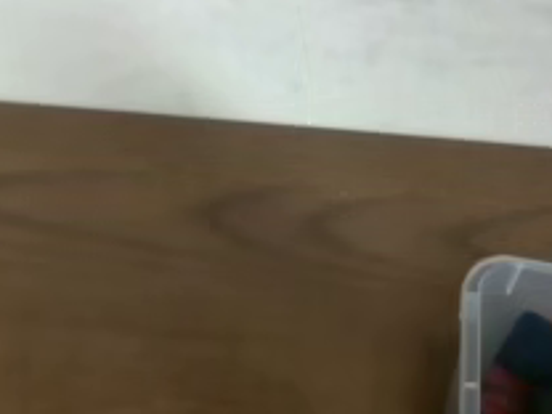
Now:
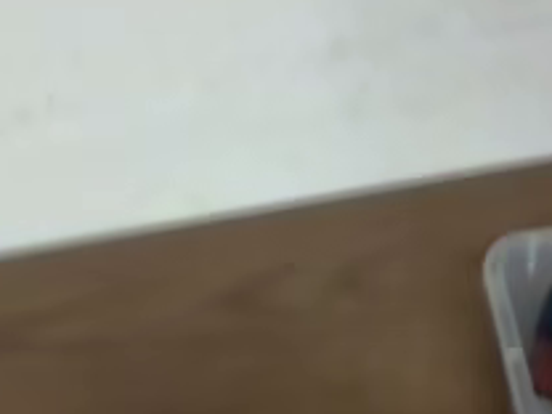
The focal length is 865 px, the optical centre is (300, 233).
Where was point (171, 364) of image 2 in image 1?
[122, 268]
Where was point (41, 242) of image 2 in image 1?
[13, 97]
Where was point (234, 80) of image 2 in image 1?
out of view
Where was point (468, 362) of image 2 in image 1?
[417, 344]
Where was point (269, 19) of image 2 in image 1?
out of view
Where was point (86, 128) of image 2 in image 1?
out of view
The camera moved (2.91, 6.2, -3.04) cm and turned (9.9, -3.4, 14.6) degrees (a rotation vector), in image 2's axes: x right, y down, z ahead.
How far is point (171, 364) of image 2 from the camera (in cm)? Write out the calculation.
Match in image 1: (122, 268)
Lens distortion: small
Without the rotation = (122, 268) rotated by (-9.9, 3.4, -14.6) degrees = (204, 456)
Parallax in y = 456 - 364 = 92 px
Pixels from centre = 456 - 233 = 223 px
Depth = (focal length × move down - pixels from centre × move ahead) / parallax = (865 × 6.2 - 223 × (-3.04)) / 92 = (5363 - (-677.92)) / 92 = 6040.92 / 92 = 65.7 cm
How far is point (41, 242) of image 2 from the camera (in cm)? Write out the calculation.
Match in image 1: (13, 97)
Lens distortion: small
Without the rotation = (13, 97) rotated by (-9.9, 3.4, -14.6) degrees = (64, 315)
Parallax in y = 315 - 242 = 73 px
Pixels from centre = 315 - 233 = 82 px
Depth = (focal length × move down - pixels from centre × move ahead) / parallax = (865 × 6.2 - 82 × (-3.04)) / 73 = (5363 - (-249.28)) / 73 = 5612.28 / 73 = 76.9 cm
